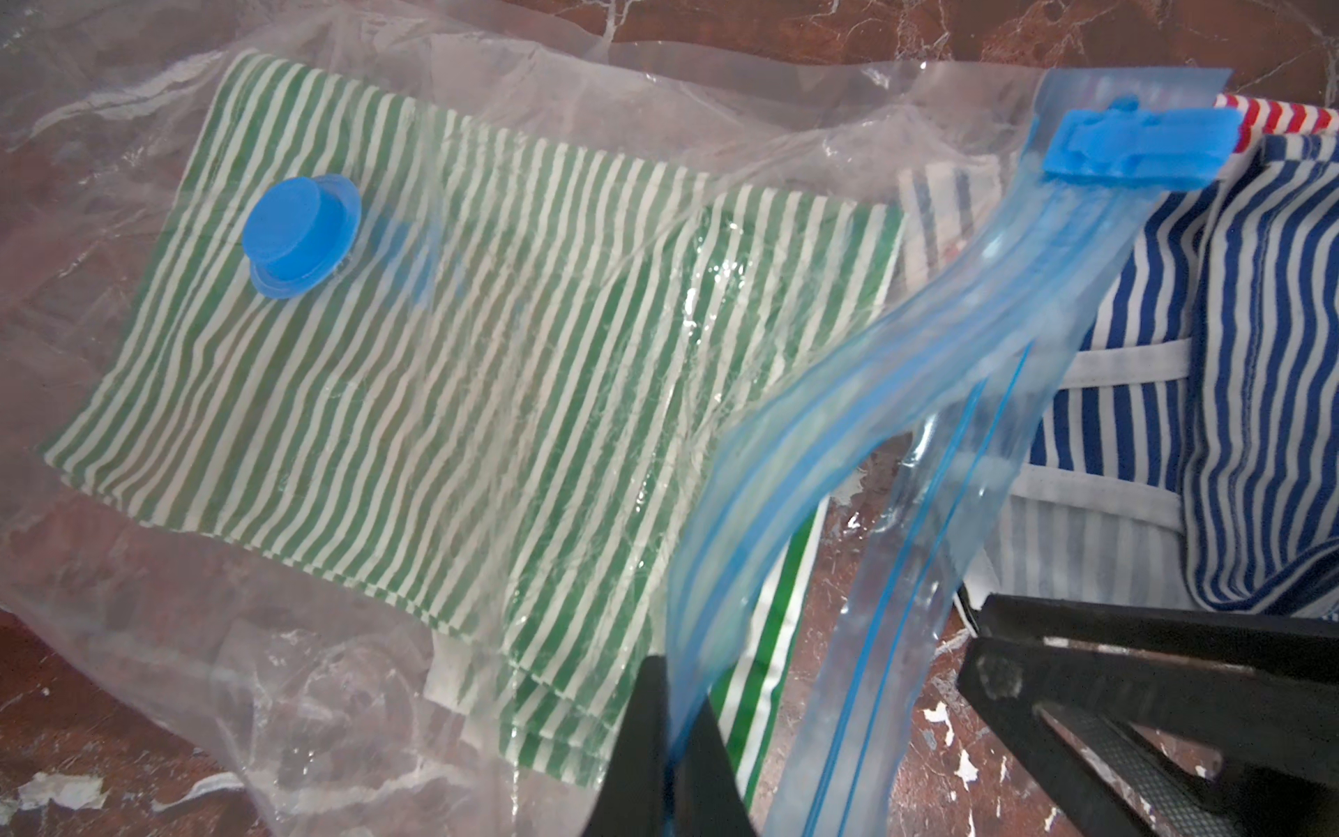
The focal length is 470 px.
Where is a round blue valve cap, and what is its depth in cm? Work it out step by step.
Location: (300, 231)
Edges: (289, 179), (318, 283)
Size in the image = √((318 - 289)² + (283 - 179)²) = 108 px
Actual size ≈ 4.2 cm
Depth = focal length · actual size / size in the image = 470 · 4.2 / 108 = 18.3 cm
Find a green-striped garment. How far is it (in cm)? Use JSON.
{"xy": [443, 431], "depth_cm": 18.7}
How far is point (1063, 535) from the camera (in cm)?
17.4
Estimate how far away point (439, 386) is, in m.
0.189
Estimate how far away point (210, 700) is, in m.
0.186
